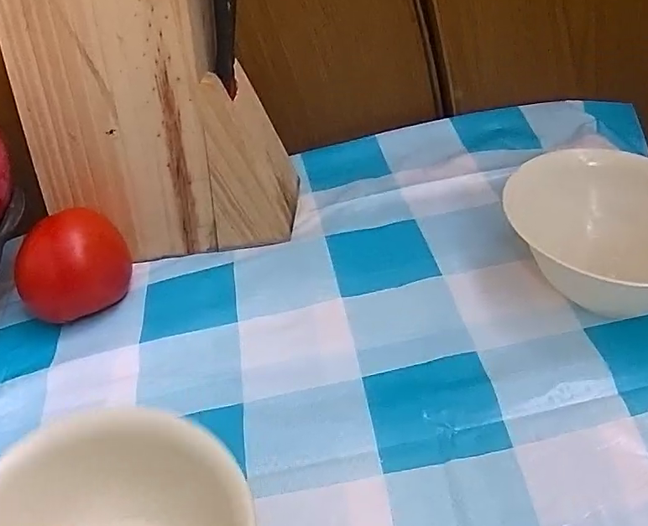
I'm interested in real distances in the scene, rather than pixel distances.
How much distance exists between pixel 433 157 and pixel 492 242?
0.10m

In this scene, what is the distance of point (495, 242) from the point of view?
0.35 metres

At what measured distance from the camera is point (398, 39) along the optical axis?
1.383 ft

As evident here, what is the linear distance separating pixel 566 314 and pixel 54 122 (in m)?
0.29

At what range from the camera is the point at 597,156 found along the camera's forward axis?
0.33 metres

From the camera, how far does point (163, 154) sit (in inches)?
13.73

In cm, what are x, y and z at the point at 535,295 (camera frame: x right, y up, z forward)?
(10.8, -1.2, 30.8)

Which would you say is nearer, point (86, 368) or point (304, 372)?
point (304, 372)

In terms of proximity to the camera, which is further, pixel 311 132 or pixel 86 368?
pixel 311 132

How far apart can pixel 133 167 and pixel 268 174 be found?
7.9 cm

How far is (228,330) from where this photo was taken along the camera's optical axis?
0.33 m

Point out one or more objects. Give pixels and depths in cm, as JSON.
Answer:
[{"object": "smaller cream bowl", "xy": [614, 228], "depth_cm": 31.5}]

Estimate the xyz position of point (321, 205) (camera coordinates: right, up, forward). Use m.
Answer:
(-0.001, 0.038, 0.406)

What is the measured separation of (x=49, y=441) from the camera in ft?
0.58

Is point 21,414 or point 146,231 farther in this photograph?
point 146,231

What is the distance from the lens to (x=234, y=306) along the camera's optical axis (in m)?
0.34

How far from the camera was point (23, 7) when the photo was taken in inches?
11.39

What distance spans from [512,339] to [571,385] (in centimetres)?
3.8
